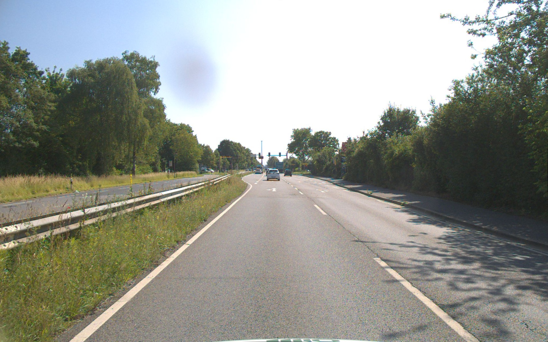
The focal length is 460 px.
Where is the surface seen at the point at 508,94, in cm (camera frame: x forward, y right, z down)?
(1596, 798, -243)

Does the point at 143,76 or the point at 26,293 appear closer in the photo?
the point at 26,293

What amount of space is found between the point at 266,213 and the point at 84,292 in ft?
37.4

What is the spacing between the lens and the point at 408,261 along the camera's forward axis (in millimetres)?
7803

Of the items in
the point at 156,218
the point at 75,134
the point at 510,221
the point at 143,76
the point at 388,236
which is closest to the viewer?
the point at 156,218

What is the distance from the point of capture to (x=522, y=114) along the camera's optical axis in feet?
49.9

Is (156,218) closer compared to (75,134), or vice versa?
(156,218)

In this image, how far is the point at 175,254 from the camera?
8.31 meters

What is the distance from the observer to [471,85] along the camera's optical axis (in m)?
18.6

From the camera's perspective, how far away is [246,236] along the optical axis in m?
10.6

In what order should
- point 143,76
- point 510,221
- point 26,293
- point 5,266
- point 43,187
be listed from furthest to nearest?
point 143,76
point 43,187
point 510,221
point 5,266
point 26,293

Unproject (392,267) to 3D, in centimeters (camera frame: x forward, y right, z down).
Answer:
(739, 184, 152)

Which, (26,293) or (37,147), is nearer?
(26,293)

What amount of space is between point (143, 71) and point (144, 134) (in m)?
14.0

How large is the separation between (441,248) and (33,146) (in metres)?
44.9

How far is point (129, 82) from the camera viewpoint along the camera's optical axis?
5521 cm

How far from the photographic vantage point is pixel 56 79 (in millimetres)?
69589

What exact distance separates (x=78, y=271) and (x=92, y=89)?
2023 inches

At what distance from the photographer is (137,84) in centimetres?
6708

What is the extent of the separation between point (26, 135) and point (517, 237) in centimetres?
4804

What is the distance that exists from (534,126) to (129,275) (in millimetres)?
12540

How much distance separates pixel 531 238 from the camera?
36.2 feet

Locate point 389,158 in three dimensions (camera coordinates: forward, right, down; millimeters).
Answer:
(33302, 8004, -714)
